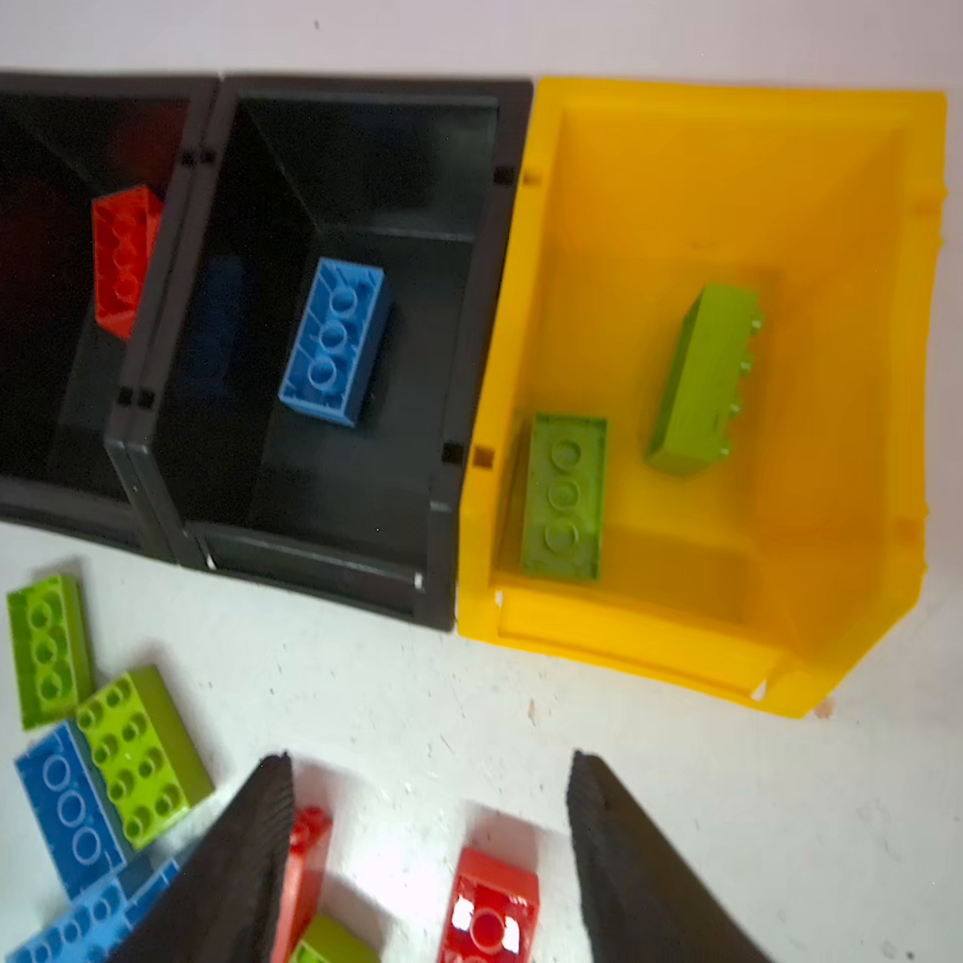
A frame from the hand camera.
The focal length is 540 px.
Operator: Does the blue lego at (x=327, y=375) lie to the left of the gripper?
A: No
B: Yes
Robot: B
Operator: Tell me if the yellow bin at (x=782, y=192) is on the left or right side of the fingertips as seen in the image.
A: right
B: left
Robot: A
Operator: Which way, left or right, should the green brick at (x=128, y=717) be dragged across the image to reach the green lego at (x=701, y=403)?
A: left
B: right
Robot: B
